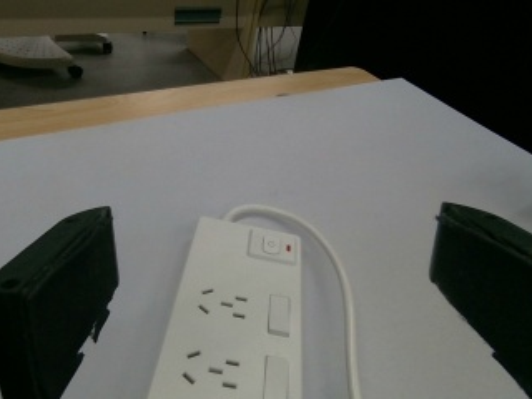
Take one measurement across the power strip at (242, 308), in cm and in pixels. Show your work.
Actual size: about 8.5 cm
Edge pixels: (173, 308), (300, 308)
Size in the image = 300 - 173 = 127 px
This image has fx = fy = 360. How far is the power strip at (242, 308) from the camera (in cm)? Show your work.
Depth = focal length * actual size / size in the image = 360 * 8.5 / 127 = 24.1 cm
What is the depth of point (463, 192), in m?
0.427
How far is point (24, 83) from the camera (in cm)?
159.6
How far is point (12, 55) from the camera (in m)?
1.548
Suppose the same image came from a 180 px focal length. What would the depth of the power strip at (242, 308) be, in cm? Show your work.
Depth = focal length * actual size / size in the image = 180 * 8.5 / 127 = 12.0 cm
